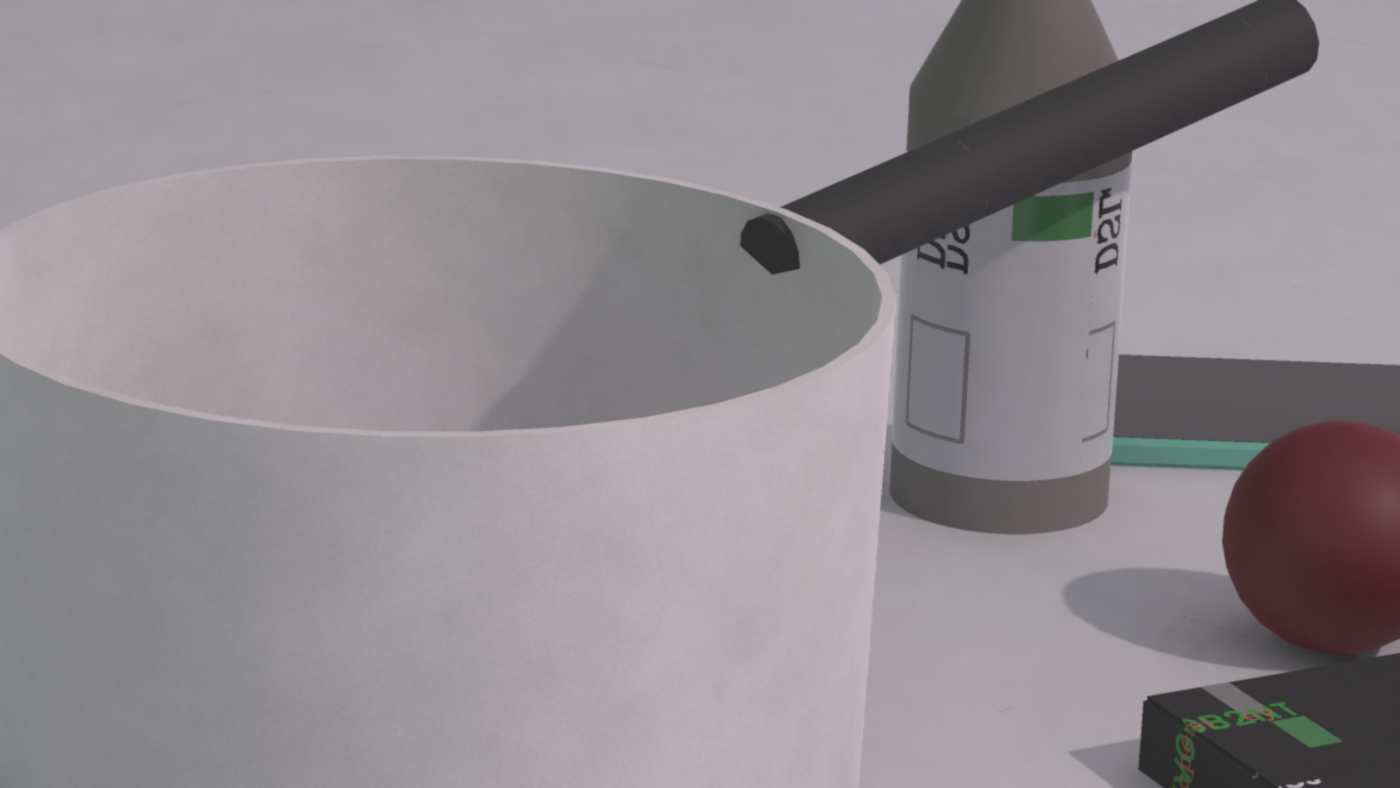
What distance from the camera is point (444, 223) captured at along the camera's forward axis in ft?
3.04

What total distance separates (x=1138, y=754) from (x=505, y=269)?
0.619 ft

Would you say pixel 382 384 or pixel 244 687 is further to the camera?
pixel 382 384

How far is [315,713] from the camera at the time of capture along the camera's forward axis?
759 millimetres

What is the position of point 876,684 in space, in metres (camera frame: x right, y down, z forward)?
(0.042, 0.069, 0.925)

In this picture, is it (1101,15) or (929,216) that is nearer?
(929,216)

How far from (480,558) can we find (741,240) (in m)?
0.17

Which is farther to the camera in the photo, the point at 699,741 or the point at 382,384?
the point at 382,384

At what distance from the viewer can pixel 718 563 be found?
77.1 centimetres

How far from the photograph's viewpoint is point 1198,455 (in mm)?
1073

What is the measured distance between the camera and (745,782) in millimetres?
796

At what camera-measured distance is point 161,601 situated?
30.00 inches

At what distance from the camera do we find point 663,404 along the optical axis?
92.6 centimetres

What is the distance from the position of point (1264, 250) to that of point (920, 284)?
294mm

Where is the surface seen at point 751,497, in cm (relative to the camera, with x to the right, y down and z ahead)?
(1.0, 2.1, 77.2)

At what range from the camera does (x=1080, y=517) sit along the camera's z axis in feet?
3.38

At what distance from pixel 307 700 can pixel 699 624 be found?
79mm

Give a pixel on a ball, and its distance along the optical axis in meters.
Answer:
(1320, 537), 0.921 meters
